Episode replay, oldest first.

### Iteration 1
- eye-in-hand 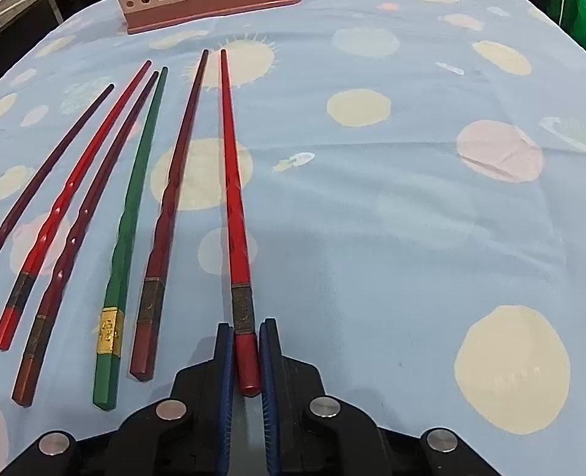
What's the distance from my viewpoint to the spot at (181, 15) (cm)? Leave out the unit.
31.6
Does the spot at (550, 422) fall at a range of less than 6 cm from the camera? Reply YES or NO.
NO
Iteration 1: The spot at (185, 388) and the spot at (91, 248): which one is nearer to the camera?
spot at (185, 388)
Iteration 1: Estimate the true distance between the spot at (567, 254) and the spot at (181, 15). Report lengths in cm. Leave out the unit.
36.7

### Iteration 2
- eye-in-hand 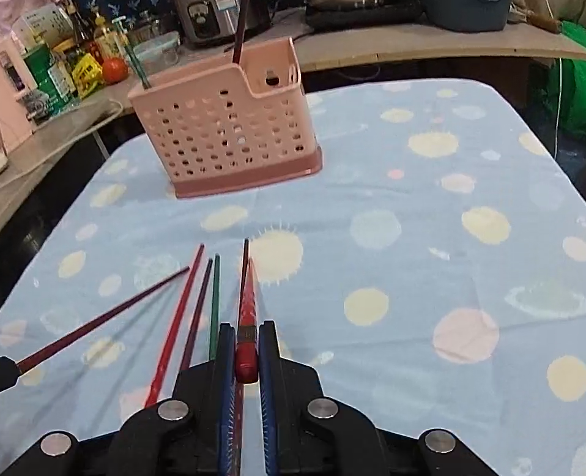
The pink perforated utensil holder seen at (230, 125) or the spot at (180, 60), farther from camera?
spot at (180, 60)
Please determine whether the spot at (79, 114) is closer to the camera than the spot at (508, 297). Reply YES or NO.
NO
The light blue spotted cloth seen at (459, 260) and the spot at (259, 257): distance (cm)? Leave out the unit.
17.4
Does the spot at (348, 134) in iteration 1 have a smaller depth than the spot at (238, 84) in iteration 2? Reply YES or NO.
YES
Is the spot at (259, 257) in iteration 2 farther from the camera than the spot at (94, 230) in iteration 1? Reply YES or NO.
YES

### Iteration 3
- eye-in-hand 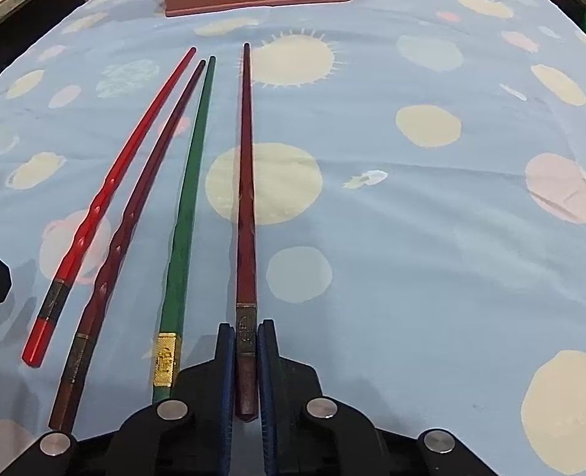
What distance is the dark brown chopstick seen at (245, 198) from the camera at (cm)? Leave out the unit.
16.0
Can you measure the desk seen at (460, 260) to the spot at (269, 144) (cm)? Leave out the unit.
10.4
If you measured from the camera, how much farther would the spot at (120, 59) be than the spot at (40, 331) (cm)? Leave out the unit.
13.8
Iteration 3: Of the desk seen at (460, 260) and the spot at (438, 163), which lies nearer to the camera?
desk seen at (460, 260)
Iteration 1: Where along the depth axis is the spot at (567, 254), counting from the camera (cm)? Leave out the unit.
12.9

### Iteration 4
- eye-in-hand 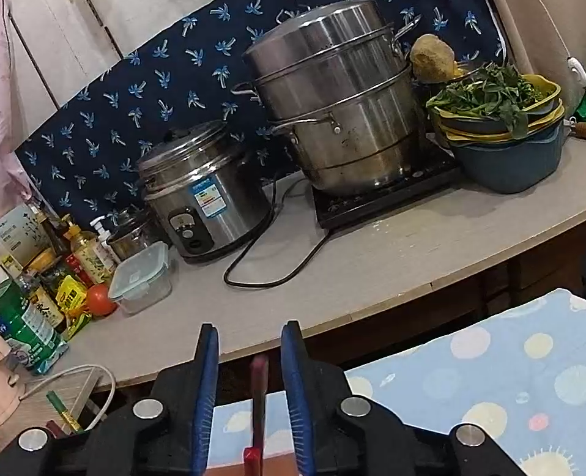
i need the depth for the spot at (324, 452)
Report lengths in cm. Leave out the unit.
6.6
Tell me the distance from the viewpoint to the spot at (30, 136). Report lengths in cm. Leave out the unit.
93.7
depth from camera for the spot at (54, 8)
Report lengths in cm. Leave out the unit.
84.9
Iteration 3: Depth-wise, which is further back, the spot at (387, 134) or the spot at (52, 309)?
spot at (387, 134)
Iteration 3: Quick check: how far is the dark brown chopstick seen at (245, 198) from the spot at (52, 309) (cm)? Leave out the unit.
9.6
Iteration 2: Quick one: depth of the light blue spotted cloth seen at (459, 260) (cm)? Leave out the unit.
28.6
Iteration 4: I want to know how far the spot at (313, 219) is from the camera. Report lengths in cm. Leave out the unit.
77.7
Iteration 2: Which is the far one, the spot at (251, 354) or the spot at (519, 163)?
spot at (519, 163)
